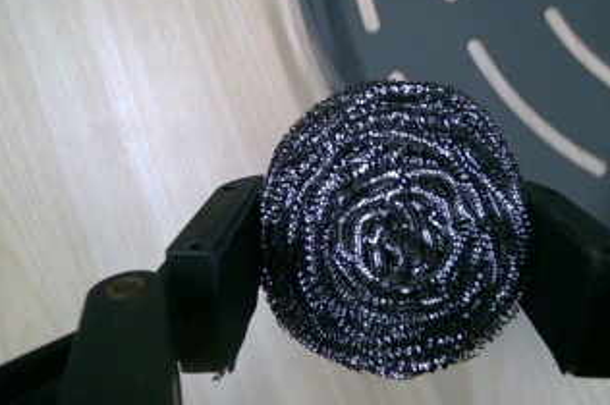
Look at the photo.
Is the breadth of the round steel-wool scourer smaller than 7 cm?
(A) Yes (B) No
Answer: (A)
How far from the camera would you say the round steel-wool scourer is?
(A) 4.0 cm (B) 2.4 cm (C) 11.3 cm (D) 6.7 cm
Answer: (D)
